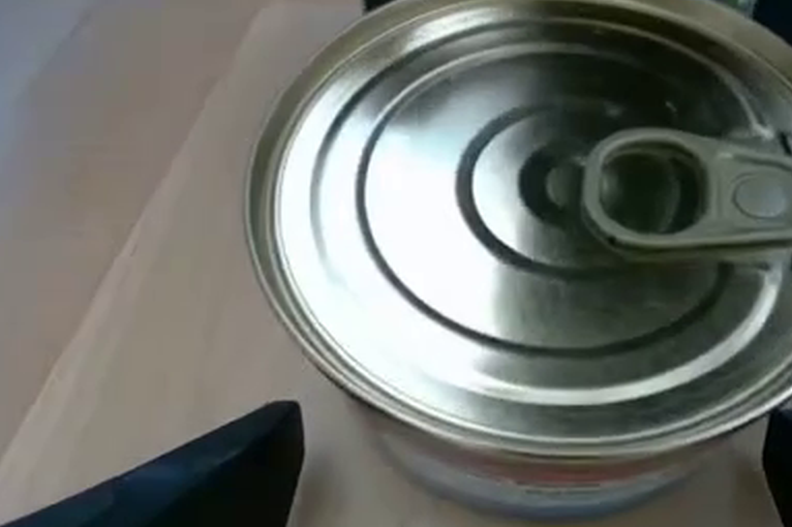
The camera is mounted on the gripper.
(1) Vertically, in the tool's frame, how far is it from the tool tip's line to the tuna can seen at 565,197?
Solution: Go 4.0 cm up.
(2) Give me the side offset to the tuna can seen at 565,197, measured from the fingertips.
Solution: Roughly 0.3 cm to the right for the tuna can seen at 565,197.
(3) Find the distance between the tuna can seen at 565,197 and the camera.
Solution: That's 9.3 cm.
